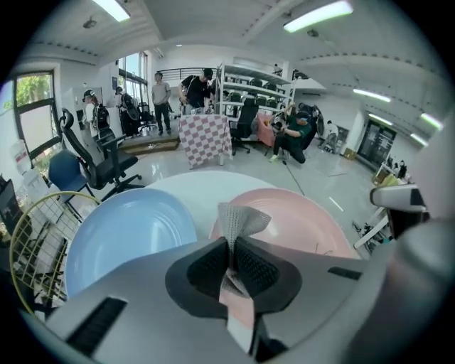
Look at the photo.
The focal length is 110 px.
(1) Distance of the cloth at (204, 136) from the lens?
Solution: roughly 1355 millimeters
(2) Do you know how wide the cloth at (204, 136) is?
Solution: roughly 666 millimeters
